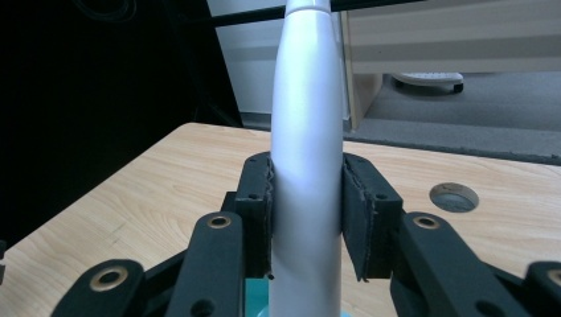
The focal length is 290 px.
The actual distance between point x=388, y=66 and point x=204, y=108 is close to 0.908 m.
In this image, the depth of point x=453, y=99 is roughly 1.546 m.
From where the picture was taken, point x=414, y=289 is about 0.066 m away.
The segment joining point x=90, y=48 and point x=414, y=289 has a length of 1.243 m.
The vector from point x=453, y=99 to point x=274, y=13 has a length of 1.091 m.
